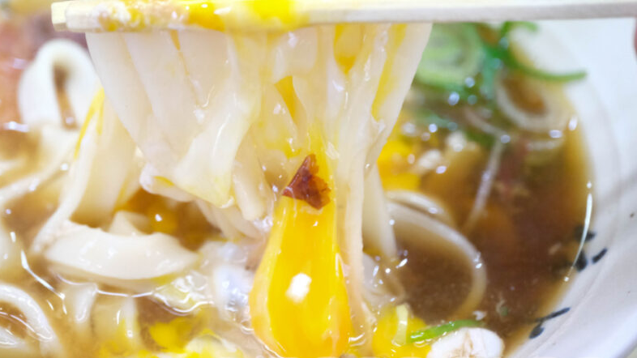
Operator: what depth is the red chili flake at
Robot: ~19.1cm
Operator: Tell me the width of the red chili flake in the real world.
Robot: ~0.9cm
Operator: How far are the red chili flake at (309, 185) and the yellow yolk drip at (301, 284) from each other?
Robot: ~2.2cm
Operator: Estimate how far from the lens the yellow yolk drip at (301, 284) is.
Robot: ~19.5cm
